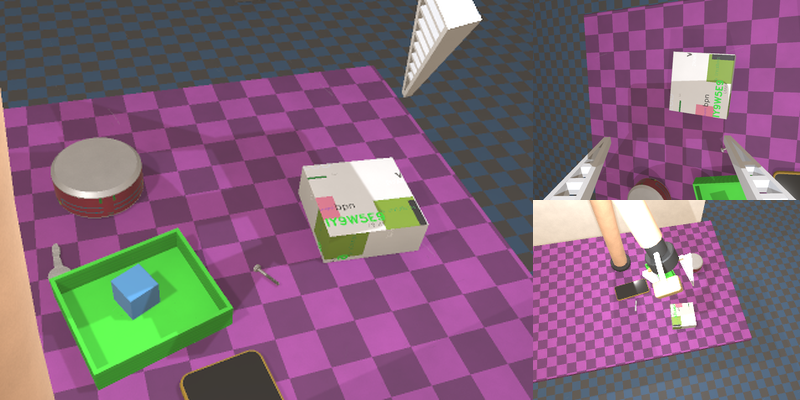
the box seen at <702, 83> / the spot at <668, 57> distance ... 9.1 cm
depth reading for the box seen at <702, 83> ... 30.2 cm
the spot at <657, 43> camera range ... 36.1 cm
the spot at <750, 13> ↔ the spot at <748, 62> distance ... 7.3 cm
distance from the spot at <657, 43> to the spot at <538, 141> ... 156.9 cm
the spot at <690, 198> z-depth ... 38.1 cm
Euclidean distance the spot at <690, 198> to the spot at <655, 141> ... 12.7 cm
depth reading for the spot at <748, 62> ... 31.0 cm
